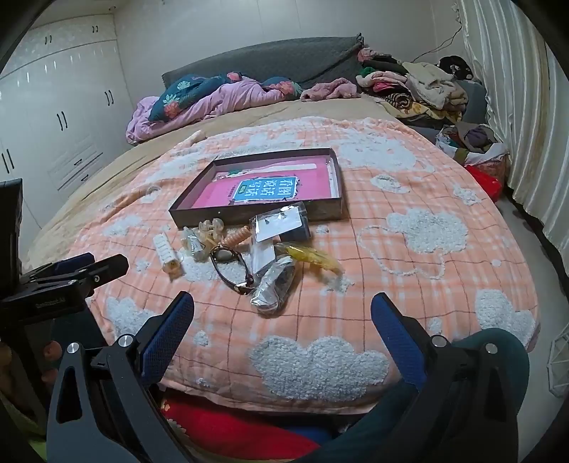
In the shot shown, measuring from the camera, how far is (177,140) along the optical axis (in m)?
1.06

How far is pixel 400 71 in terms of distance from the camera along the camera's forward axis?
124.1 cm

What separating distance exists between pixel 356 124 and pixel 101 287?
2.954 feet

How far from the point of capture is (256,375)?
21.1 centimetres

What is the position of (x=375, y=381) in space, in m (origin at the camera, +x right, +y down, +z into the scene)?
(0.101, 0.160, 0.182)

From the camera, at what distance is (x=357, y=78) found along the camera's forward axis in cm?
158.1

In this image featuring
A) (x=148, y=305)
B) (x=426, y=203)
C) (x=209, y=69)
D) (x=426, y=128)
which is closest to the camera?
(x=148, y=305)

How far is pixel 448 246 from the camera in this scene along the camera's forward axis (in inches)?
10.22

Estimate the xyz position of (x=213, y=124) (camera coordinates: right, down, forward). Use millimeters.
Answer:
(-430, -683, 1195)

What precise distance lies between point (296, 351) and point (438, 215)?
310 mm

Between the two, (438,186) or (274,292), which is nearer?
(274,292)

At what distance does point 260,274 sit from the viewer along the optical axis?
0.28m

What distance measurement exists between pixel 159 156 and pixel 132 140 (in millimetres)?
974

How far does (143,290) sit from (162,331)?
0.910 ft

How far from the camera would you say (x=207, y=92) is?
1372 mm

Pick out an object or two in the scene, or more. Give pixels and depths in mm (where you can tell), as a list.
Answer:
- white hair clip [167, 253]: 297 mm
- bag [280, 222]: 296 mm
- shallow dark box [185, 213]: 359 mm
- beige spiral tie [235, 236]
- dark-strapped watch [230, 267]: 307 mm
- blanket [409, 285]: 233 mm

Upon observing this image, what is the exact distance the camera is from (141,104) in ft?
4.58

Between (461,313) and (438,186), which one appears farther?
(438,186)
